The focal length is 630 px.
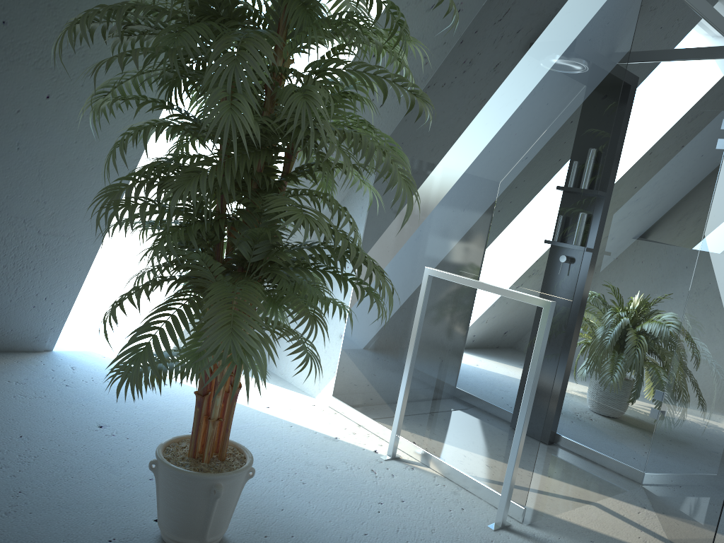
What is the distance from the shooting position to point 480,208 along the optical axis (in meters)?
2.65

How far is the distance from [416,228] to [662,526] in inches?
64.3

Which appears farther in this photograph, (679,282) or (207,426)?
(679,282)

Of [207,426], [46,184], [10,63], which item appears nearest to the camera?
[207,426]

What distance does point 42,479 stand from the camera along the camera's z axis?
6.69 feet

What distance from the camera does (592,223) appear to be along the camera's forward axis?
328cm

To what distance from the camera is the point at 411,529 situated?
2175 millimetres

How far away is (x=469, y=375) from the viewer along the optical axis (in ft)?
8.61

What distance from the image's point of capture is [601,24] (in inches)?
90.5

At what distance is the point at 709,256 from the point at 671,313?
364 mm

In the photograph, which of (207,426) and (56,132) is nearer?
(207,426)

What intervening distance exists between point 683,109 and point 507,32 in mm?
1062

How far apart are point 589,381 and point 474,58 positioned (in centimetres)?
175

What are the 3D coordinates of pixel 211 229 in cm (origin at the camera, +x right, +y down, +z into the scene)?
(-42, -12, 173)

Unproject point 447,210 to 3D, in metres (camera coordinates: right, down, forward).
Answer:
(0.38, -0.27, 2.79)

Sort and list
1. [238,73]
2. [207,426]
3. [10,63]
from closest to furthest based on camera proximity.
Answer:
1. [238,73]
2. [207,426]
3. [10,63]

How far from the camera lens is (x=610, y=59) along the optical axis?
226cm

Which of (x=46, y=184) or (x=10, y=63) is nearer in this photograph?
(x=10, y=63)

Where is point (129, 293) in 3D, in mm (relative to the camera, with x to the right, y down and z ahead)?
(-668, 64, 1804)

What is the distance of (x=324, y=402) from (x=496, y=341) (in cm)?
116

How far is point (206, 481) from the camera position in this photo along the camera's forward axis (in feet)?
5.71

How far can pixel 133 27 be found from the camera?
1.67 metres

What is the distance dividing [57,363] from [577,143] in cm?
265
